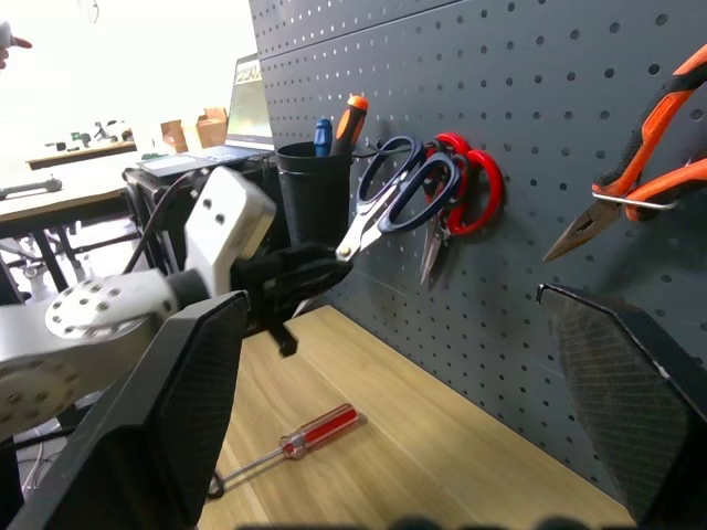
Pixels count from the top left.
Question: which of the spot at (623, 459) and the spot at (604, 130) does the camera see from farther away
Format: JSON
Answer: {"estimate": "spot at (604, 130)"}

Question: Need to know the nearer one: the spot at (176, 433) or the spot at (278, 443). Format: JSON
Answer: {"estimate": "spot at (176, 433)"}

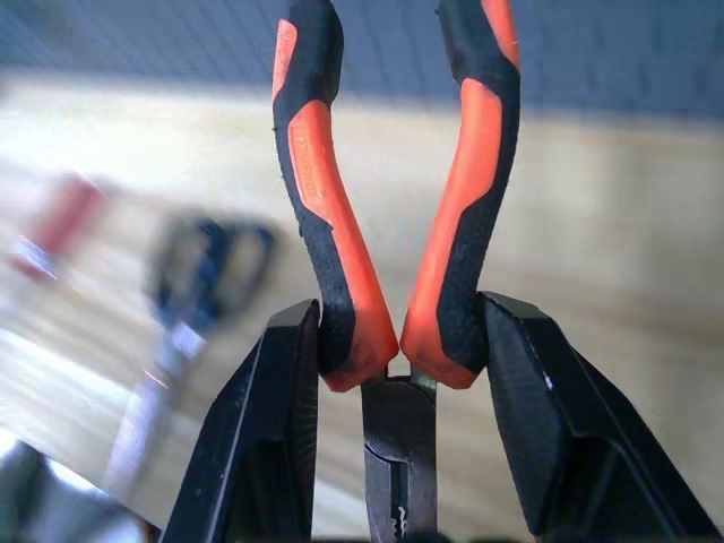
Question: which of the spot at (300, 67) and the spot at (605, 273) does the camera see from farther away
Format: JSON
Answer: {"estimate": "spot at (605, 273)"}

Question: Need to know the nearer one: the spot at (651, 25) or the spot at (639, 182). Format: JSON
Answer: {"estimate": "spot at (651, 25)"}

